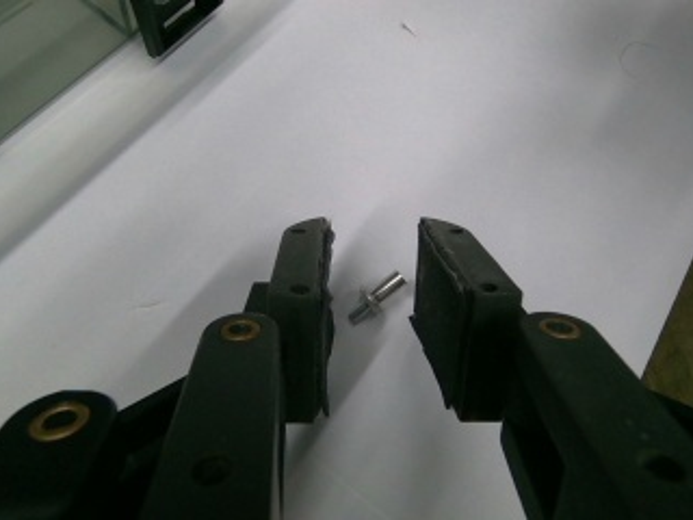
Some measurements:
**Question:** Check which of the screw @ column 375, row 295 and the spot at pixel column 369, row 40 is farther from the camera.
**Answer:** The spot at pixel column 369, row 40

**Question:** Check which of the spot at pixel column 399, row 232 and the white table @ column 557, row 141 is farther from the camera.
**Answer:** The white table @ column 557, row 141

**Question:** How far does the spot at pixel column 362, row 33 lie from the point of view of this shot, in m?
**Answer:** 0.15 meters

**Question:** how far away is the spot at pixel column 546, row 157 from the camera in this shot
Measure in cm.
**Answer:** 15 centimeters

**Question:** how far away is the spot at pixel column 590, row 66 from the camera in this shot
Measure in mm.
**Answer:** 169 millimeters

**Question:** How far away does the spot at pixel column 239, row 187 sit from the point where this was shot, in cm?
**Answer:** 12 centimeters

